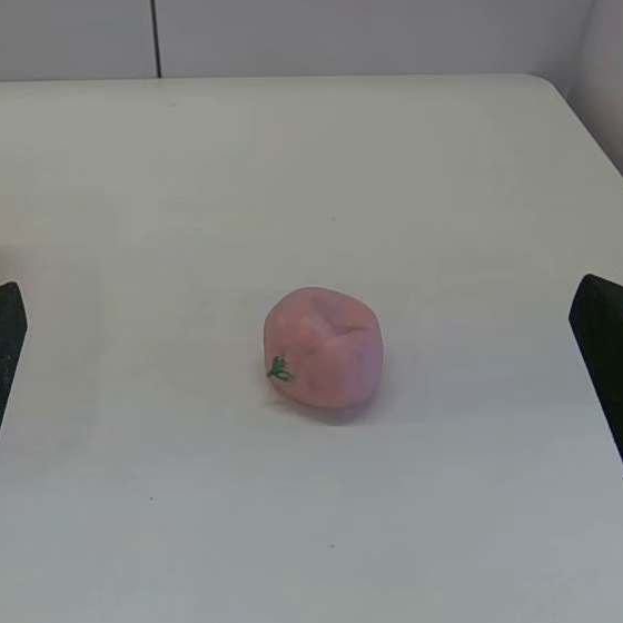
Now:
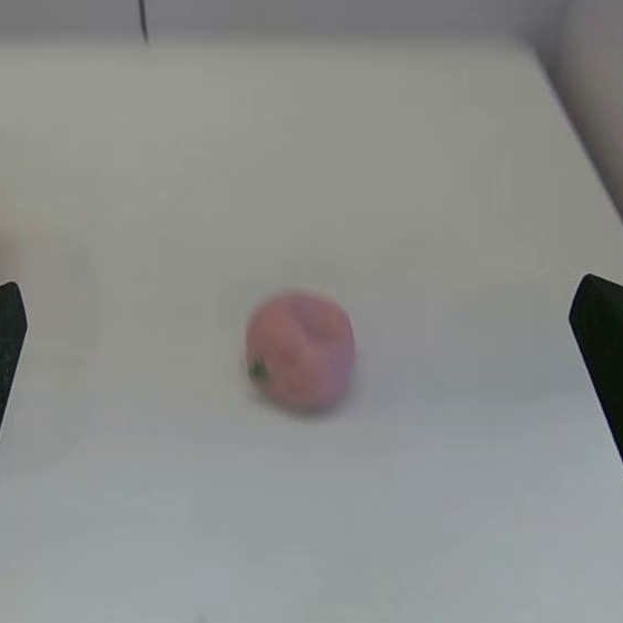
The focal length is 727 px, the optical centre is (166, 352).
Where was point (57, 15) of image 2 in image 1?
[65, 41]
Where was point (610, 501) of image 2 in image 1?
out of view
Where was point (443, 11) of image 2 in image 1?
[454, 29]
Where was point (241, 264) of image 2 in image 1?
[255, 272]
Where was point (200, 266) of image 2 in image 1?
[212, 275]
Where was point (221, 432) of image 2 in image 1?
[236, 437]
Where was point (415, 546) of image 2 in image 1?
[457, 555]
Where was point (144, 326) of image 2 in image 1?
[152, 333]
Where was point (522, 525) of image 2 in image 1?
[576, 532]
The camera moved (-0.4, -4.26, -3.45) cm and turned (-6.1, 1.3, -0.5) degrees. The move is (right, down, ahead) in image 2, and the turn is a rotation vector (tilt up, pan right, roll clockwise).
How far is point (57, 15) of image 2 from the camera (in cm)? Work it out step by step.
Match in image 1: (65, 41)
Lens distortion: too large to triangulate
Depth ≈ 63.0 cm
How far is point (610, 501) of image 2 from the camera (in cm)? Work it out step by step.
Match in image 1: out of view, so can't triangulate
Depth ≈ 39.1 cm
